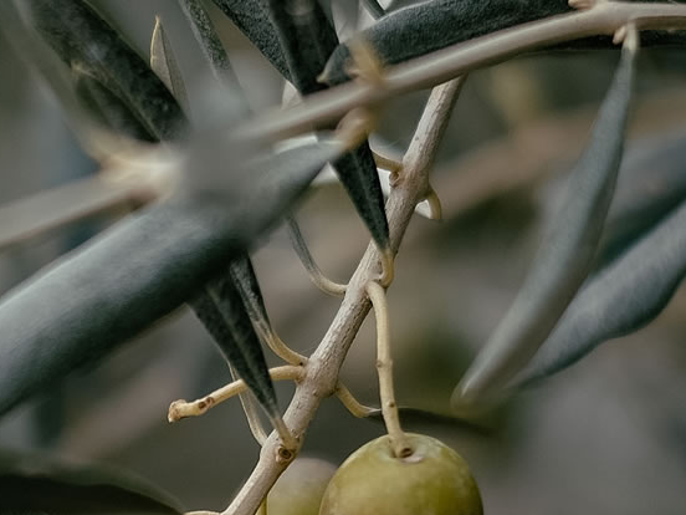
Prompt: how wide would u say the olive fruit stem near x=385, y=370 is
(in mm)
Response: I'd say 2 mm.

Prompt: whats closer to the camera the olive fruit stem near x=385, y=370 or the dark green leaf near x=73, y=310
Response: The dark green leaf is closer to the camera.

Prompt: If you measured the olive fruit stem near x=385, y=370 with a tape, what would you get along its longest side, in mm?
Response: Maybe 19 mm.

